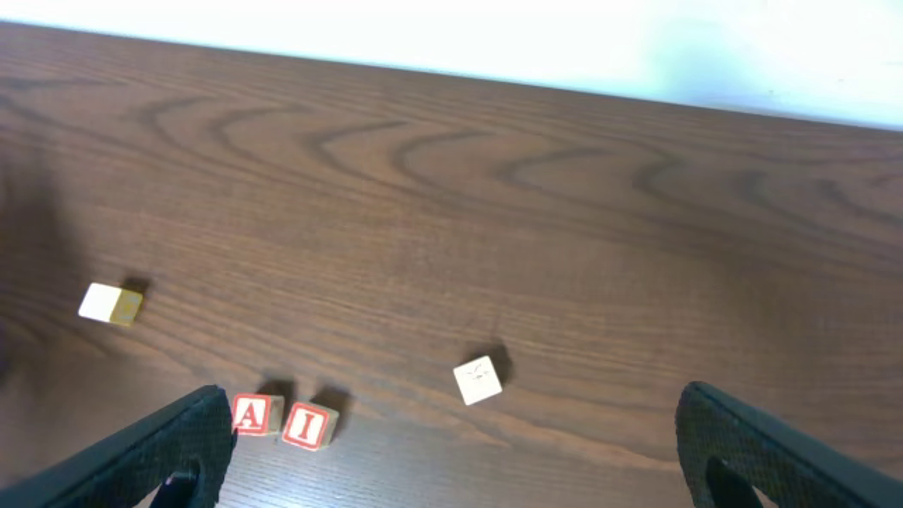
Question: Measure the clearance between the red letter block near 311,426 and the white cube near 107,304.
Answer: 187 mm

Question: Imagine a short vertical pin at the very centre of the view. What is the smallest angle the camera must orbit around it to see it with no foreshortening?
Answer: 72 degrees

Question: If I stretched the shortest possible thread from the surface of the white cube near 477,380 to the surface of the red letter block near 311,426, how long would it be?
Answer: 102 mm

